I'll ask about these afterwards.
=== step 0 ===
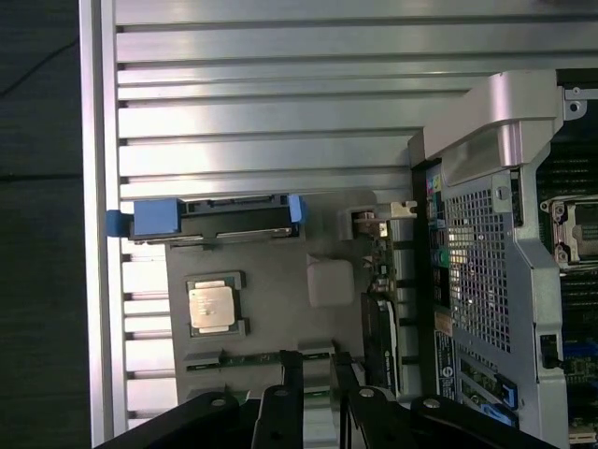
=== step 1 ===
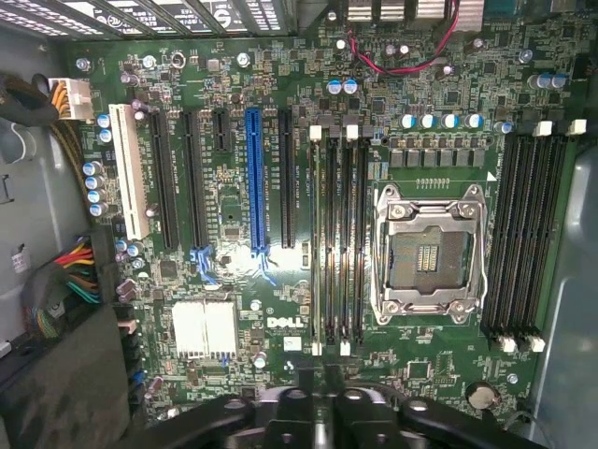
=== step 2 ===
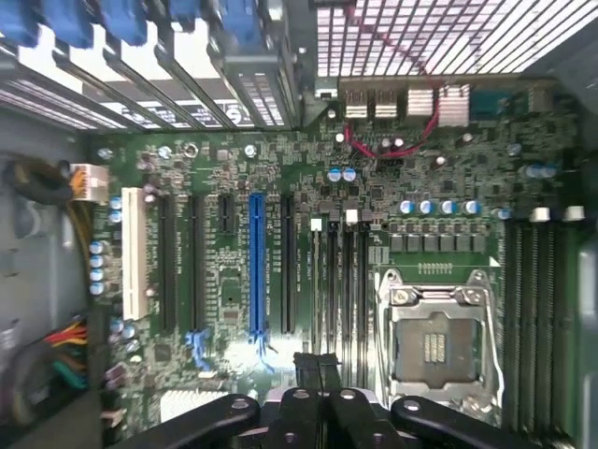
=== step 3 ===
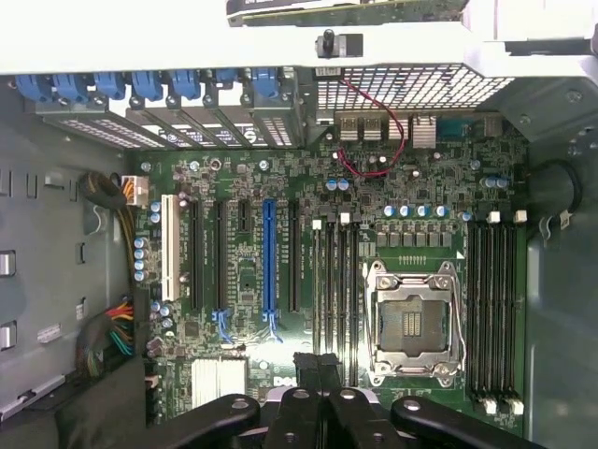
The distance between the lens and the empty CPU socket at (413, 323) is 0.297 meters.
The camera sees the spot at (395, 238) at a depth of 0.294 meters.
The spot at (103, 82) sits 0.184 meters from the camera.
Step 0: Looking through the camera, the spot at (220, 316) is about 0.356 meters away.
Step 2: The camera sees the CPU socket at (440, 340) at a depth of 0.238 meters.
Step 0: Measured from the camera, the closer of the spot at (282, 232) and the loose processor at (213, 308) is the spot at (282, 232).
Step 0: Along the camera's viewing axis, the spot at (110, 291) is 0.375 meters out.
